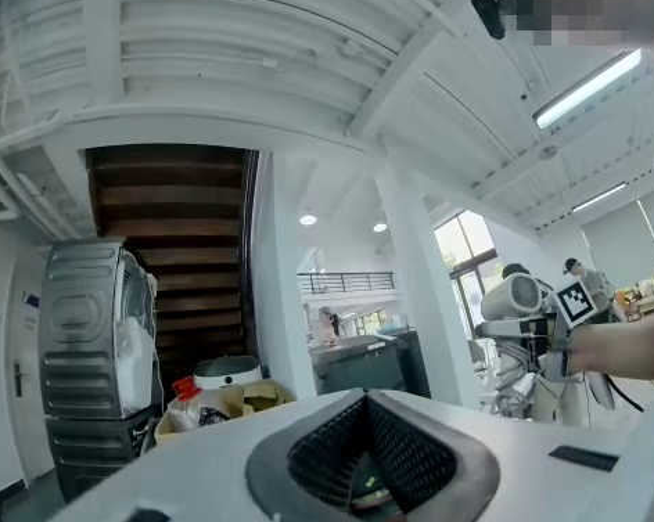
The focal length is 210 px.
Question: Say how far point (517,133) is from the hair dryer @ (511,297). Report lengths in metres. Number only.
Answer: 2.57

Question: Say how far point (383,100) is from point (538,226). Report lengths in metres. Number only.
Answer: 5.43

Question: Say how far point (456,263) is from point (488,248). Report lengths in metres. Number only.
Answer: 1.03

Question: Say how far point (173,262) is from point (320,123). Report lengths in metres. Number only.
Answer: 1.66

